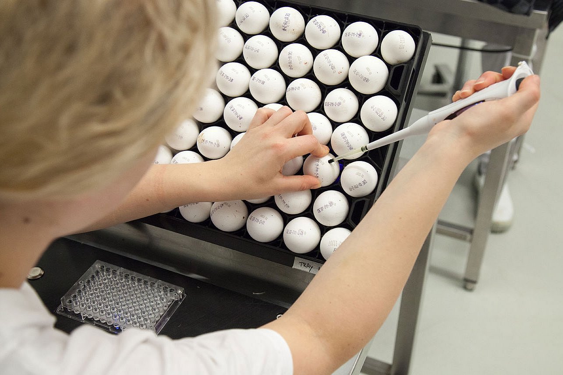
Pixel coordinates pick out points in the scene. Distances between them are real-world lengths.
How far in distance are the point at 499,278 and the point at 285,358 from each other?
1.38 m

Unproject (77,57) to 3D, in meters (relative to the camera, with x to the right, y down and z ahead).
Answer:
(-0.14, -0.09, 0.35)

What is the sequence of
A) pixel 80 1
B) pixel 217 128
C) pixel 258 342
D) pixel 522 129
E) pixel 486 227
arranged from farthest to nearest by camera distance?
pixel 486 227
pixel 217 128
pixel 522 129
pixel 258 342
pixel 80 1

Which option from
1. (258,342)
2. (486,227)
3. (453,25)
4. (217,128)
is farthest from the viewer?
(486,227)

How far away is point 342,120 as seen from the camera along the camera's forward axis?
0.84 metres

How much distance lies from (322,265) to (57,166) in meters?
0.43

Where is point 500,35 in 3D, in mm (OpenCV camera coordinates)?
(525, -365, 1176)

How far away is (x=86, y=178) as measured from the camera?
1.25 ft

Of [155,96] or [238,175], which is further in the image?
[238,175]

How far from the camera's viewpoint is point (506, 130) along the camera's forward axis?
63 centimetres

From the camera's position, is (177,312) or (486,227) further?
(486,227)

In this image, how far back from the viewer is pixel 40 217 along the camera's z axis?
43 cm

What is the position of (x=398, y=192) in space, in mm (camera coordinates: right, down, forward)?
(149, 7, 627)

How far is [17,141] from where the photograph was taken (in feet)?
1.15

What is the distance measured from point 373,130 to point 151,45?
1.66ft

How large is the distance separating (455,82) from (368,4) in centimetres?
103

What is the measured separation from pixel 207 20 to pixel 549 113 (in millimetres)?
2250

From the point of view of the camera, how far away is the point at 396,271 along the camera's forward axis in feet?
1.96

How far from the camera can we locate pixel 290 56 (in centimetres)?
86

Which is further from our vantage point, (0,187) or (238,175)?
(238,175)

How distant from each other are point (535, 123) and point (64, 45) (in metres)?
2.27

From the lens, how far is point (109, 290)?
77 centimetres

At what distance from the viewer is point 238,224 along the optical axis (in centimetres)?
80
